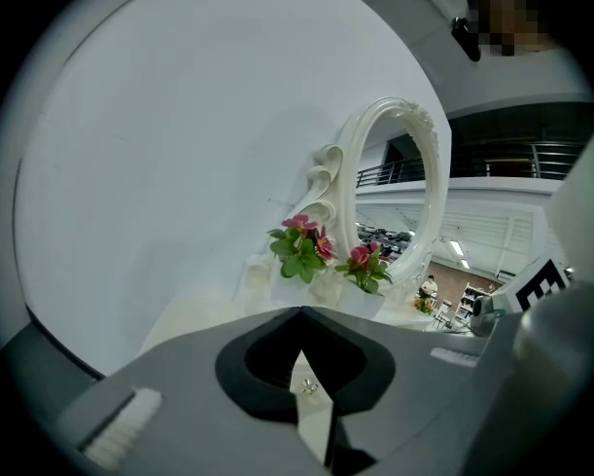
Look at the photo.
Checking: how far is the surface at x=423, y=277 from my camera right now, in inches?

20

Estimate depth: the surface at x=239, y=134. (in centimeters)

25

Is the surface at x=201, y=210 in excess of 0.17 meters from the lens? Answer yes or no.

yes

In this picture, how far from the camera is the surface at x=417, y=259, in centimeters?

45

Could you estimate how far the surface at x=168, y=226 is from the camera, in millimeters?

237

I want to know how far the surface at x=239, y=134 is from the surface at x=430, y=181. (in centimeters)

69

